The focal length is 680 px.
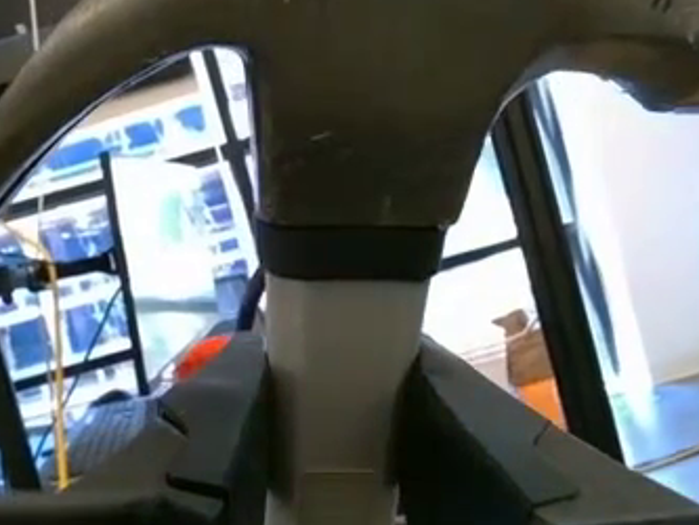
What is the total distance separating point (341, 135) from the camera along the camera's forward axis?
82 mm

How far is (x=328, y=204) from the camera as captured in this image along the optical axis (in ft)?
0.278

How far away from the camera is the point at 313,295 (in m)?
0.088

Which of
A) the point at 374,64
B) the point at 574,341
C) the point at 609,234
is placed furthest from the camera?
the point at 609,234

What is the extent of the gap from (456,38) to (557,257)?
616mm

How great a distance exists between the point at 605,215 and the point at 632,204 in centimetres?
13.6

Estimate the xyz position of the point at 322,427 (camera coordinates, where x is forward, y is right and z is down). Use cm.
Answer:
(9.4, -0.4, 2.3)

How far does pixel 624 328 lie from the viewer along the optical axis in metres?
3.541

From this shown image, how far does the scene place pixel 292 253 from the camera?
0.283 feet

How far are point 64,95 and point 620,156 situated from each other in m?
3.685

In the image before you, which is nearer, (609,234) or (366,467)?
(366,467)

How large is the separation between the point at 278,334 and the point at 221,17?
0.041m

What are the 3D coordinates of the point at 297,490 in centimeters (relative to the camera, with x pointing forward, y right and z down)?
(9.6, -0.8, 3.2)

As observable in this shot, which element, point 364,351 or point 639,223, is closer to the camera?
point 364,351

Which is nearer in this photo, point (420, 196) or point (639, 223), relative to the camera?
point (420, 196)

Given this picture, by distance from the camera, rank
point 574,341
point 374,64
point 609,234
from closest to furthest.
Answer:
point 374,64 < point 574,341 < point 609,234

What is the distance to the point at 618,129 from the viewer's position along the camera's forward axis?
347.9cm

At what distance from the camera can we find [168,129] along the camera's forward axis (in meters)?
3.028

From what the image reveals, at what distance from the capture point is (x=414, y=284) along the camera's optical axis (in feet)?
0.297

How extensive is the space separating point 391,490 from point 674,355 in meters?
3.828

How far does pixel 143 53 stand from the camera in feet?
0.256

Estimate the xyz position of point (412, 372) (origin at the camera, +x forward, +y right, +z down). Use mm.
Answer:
(93, 8, 15)
